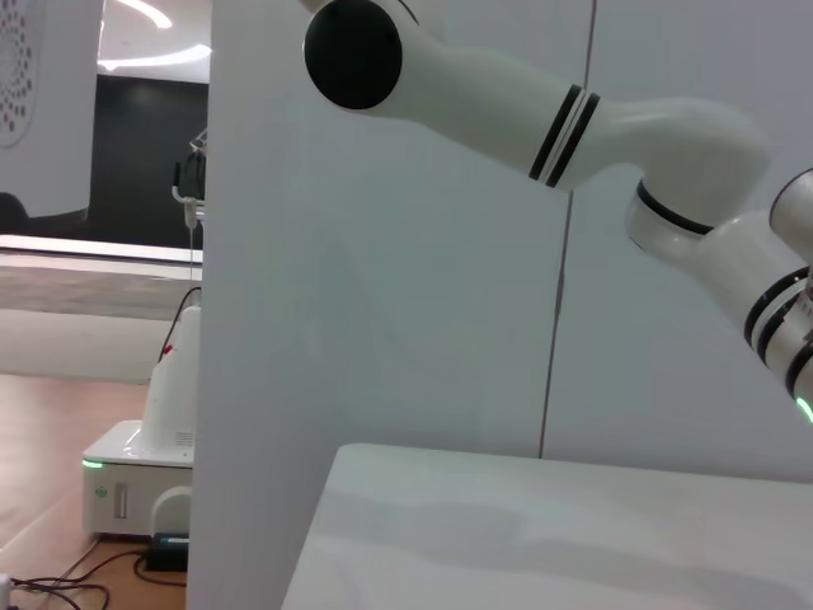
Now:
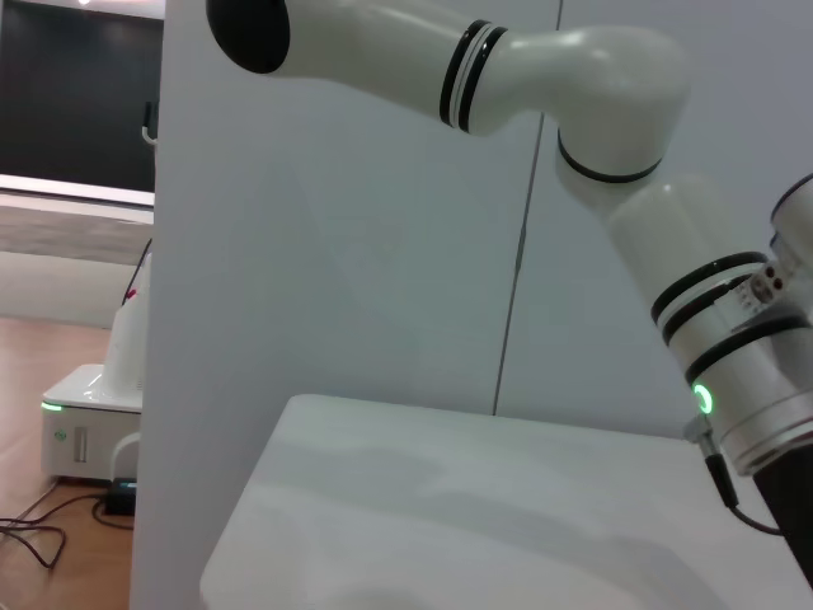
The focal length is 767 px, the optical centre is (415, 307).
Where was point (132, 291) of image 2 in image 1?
[169, 347]
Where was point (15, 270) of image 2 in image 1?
[51, 329]
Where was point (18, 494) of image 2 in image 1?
[60, 553]
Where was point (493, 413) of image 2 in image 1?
[540, 455]
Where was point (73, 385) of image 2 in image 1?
[112, 442]
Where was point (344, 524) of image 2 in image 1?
[407, 572]
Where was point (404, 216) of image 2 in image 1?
[445, 265]
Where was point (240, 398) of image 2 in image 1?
[290, 449]
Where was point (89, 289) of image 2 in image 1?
[123, 345]
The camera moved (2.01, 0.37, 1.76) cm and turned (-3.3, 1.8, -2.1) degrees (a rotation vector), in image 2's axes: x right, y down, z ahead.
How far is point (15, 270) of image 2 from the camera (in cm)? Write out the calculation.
In image 1: (51, 329)
Lens distortion: small
Without the rotation = (51, 329) rotated by (3.3, -1.8, 2.1) degrees = (21, 271)
Parallax in x = 21 - 15 = 6 px, too small to triangulate
Depth ~ 454.6 cm
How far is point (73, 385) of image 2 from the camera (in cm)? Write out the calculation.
In image 1: (112, 442)
Lens distortion: small
Without the rotation = (112, 442) rotated by (3.3, -1.8, 2.1) degrees = (82, 387)
Parallax in x = 82 - 73 = 9 px, too small to triangulate
Depth ~ 222.9 cm
